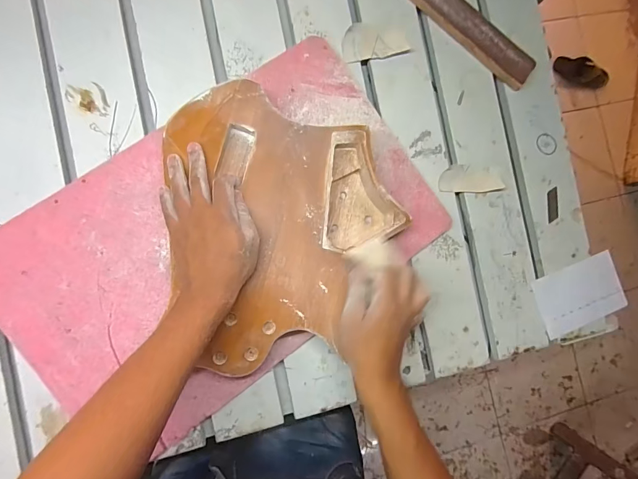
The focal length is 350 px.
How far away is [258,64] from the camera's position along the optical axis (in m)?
0.484

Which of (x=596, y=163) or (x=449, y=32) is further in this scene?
(x=596, y=163)

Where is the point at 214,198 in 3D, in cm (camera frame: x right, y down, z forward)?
(-11.5, -4.5, 38.4)

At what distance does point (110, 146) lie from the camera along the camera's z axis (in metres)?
0.450

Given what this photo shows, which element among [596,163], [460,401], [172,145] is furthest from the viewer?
[596,163]

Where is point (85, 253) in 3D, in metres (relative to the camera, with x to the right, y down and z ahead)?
(-0.287, 0.017, 0.428)

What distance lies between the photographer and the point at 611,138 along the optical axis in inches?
57.37

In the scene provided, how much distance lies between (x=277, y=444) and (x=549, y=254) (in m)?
0.507

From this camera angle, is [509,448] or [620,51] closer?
[509,448]

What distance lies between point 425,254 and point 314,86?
0.930 feet

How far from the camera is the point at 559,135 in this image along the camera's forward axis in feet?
1.800

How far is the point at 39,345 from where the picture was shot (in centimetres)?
41.5

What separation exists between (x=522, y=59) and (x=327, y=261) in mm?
429

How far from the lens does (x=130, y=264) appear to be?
0.437 m

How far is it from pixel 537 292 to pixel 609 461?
129.8 centimetres

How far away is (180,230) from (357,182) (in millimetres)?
238

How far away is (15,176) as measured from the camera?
43.1 centimetres

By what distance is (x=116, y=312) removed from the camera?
1.411 feet

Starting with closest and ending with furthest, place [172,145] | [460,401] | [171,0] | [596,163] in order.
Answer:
[172,145] < [171,0] < [460,401] < [596,163]

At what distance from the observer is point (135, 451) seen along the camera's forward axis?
0.252 m

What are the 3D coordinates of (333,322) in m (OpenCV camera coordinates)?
(0.018, 0.101, 0.428)

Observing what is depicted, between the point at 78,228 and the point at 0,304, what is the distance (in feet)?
0.406

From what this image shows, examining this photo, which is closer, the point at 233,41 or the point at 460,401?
the point at 233,41
